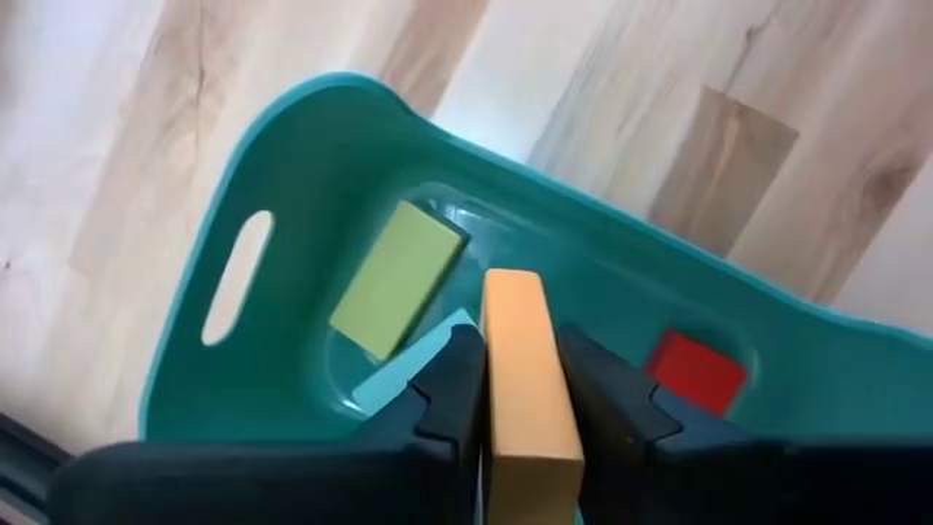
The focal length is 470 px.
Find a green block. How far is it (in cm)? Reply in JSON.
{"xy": [416, 247], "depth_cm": 18.6}
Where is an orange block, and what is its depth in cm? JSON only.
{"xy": [535, 473], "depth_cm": 6.9}
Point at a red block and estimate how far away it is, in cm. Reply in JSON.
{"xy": [688, 366], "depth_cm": 17.7}
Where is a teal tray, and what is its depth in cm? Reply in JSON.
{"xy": [338, 153], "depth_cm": 15.6}
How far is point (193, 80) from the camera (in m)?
0.213
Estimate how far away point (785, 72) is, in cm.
17.8
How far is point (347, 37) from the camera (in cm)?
20.0
